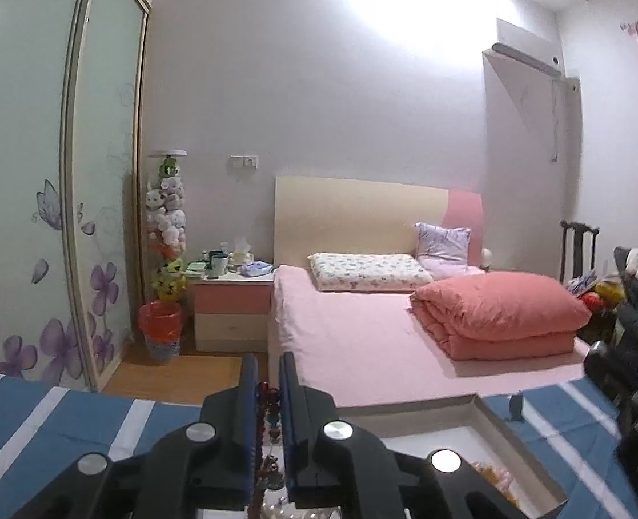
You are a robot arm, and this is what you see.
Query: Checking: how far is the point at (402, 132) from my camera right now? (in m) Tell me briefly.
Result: Relative to the camera, the point at (402, 132) sits at a depth of 2.203 m.
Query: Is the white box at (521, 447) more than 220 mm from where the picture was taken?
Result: yes
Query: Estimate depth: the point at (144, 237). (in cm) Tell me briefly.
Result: The point at (144, 237) appears at a camera distance of 199.7 cm.
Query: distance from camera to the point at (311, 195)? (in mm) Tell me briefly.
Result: The point at (311, 195) appears at a camera distance of 2132 mm.
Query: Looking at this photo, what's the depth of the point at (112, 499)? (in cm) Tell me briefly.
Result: The distance between the lens and the point at (112, 499) is 5.2 cm.
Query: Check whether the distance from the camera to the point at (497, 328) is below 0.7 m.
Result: no
